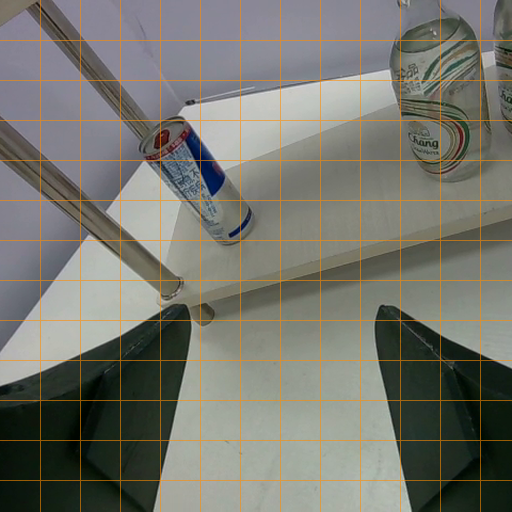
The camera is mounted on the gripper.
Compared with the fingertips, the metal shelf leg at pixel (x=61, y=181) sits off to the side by 17.7 centimeters to the left.
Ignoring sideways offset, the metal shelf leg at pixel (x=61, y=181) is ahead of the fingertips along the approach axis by 18.0 centimeters.
